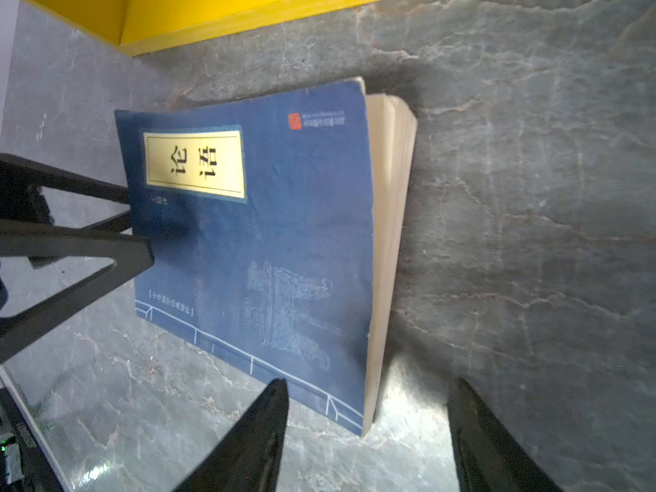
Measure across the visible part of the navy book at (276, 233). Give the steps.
True span ≈ 12.6 cm
Edges: (262, 97), (293, 398)
Apparent span = √((293 − 262)² + (398 − 97)²) = 303 px
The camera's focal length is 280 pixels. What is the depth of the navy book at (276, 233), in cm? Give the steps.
Depth = focal length × true span / apparent span = 280 × 12.6 / 303 = 11.6 cm
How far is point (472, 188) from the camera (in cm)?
11.0
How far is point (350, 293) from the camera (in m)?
0.108
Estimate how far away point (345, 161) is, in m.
0.101
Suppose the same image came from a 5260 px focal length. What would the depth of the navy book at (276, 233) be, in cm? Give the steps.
Depth = focal length × true span / apparent span = 5260 × 12.6 / 303 = 218.7 cm
